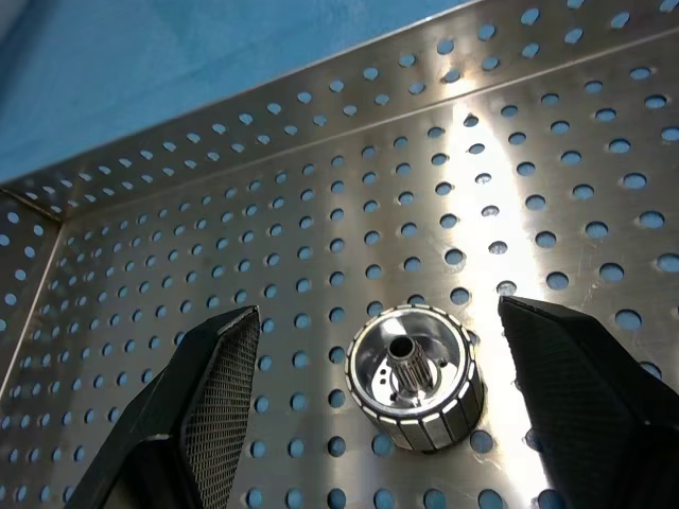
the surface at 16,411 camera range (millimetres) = 232
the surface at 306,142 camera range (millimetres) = 237
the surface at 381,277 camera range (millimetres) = 181
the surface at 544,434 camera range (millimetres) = 84
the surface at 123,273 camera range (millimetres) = 248
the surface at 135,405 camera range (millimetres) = 67
